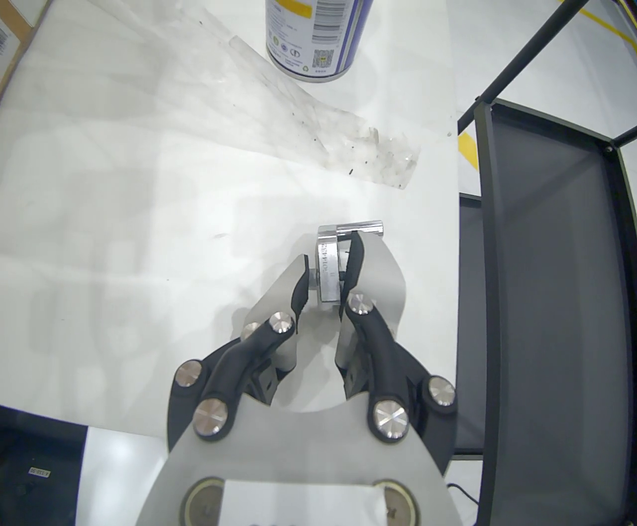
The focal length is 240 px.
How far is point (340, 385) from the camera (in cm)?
13.2
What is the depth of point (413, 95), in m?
0.169
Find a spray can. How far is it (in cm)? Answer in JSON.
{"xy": [319, 35], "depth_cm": 12.9}
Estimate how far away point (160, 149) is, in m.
0.143
